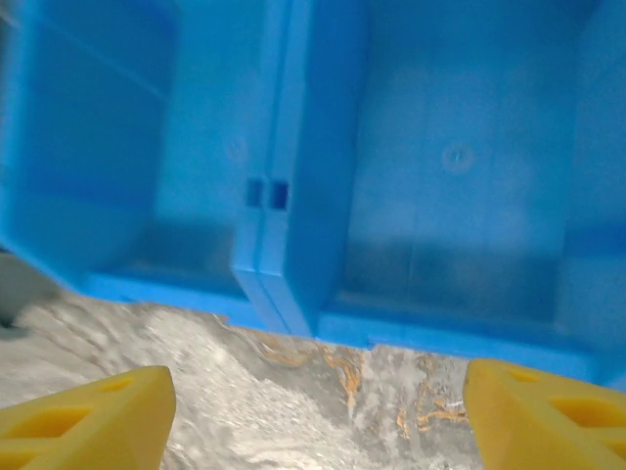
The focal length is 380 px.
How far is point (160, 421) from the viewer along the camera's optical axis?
0.285ft

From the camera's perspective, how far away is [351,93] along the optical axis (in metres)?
0.22

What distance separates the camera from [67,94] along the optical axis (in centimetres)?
21.5

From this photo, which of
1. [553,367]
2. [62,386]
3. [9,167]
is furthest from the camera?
[62,386]

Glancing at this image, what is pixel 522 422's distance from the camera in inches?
2.72

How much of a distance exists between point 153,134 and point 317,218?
0.550ft

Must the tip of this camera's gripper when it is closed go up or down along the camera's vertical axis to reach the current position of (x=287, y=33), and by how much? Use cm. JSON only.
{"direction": "up", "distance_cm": 11.7}

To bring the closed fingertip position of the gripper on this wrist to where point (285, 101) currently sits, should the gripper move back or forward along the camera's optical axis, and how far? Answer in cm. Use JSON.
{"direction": "forward", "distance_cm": 5.8}

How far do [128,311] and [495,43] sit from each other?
0.32 meters

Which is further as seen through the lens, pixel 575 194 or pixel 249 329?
pixel 249 329

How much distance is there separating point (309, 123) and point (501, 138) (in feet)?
0.45

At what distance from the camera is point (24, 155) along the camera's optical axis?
197 mm

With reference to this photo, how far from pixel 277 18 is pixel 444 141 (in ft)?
0.43

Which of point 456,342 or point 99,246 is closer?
point 456,342

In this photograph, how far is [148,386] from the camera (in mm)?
81

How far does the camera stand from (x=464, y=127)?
0.778 feet

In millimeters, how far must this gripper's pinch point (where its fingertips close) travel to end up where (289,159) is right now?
87

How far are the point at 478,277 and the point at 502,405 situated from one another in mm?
164

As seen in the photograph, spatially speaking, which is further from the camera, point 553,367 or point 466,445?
point 466,445

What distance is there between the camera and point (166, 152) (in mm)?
292

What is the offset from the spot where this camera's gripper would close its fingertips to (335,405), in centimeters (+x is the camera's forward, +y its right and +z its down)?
(15.6, 1.3, 7.6)

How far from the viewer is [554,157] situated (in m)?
0.22

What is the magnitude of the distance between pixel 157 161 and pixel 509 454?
0.28 m

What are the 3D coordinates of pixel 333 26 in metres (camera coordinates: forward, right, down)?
(0.179, 0.009, -0.098)

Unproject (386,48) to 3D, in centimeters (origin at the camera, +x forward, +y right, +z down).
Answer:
(25.2, 4.8, -12.4)

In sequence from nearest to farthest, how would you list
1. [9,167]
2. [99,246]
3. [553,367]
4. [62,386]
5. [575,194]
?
[553,367], [9,167], [575,194], [99,246], [62,386]

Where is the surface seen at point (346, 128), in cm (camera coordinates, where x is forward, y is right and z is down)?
(22.2, 1.9, -6.2)
